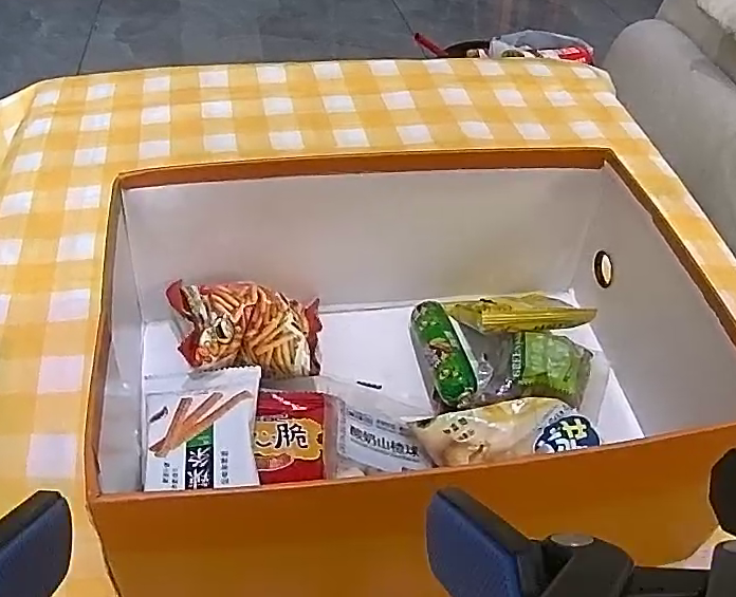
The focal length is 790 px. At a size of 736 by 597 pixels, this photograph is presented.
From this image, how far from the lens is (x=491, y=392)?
17.01 inches

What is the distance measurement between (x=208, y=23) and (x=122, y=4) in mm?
292

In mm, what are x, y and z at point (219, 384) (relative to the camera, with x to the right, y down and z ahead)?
(-78, 46, 413)

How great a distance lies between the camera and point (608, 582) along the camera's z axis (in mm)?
86

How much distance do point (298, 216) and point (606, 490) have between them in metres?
0.234

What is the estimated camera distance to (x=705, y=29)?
3.065 ft

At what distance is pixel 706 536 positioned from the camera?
369mm

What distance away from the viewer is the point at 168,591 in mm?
306

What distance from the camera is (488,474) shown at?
0.932ft

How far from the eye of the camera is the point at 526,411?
384mm

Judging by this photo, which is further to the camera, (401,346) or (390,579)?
(401,346)

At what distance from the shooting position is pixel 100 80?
0.740m

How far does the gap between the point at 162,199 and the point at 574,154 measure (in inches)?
9.53

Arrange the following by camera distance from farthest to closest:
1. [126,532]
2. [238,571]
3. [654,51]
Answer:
[654,51], [238,571], [126,532]

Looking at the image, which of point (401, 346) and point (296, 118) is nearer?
point (401, 346)

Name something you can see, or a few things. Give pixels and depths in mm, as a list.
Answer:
- red packet [294, 446]: 393 mm
- orange chip bag [252, 324]: 431 mm
- yellow checked tablecloth [320, 108]: 704 mm
- orange box [352, 562]: 310 mm
- white stick-snack packet [199, 430]: 382 mm

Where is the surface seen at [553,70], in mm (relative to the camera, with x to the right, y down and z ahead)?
(204, -242, 809)

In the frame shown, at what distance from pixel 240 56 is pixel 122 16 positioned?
1.403ft
